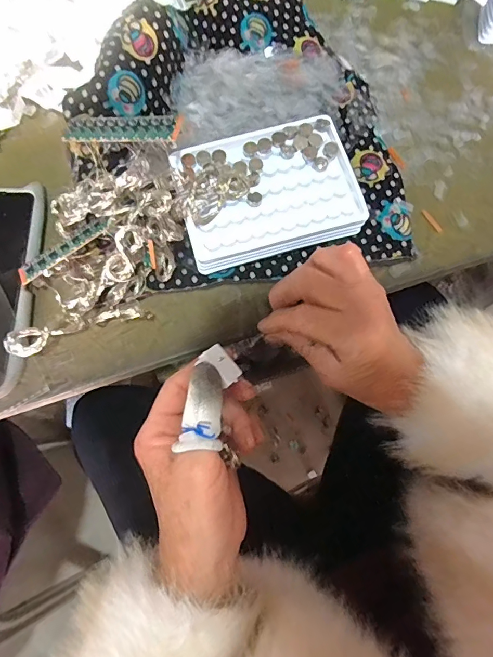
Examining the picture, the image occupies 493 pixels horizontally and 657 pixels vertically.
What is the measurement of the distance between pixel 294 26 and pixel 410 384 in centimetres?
33.7

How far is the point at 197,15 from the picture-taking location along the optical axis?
0.382 m

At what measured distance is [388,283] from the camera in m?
0.332

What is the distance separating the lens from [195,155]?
31.5 centimetres

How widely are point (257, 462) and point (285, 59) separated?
2.610ft

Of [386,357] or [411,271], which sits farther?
[411,271]

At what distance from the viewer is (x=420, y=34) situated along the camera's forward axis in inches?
15.81

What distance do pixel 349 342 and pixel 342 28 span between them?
1.098 feet

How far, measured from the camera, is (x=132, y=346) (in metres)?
0.315

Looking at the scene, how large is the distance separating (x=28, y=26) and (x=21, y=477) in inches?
21.81

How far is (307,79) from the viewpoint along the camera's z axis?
0.374 meters

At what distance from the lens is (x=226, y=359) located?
27.8 cm

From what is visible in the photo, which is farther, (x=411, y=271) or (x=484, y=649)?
(x=411, y=271)

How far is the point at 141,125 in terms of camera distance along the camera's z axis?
11.97 inches

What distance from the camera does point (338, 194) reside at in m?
0.316

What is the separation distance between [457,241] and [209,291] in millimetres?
204

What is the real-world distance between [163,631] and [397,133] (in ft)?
1.320

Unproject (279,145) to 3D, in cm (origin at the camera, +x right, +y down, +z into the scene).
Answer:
(2.5, -14.0, 31.9)

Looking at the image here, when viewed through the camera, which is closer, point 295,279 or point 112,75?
point 295,279

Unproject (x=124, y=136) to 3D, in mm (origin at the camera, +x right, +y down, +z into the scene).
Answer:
(-91, -143, 309)

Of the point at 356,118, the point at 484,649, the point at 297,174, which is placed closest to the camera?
the point at 484,649

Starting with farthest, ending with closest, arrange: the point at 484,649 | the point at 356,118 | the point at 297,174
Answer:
the point at 356,118, the point at 297,174, the point at 484,649

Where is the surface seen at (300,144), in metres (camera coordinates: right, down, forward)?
(0.041, -0.142, 0.319)
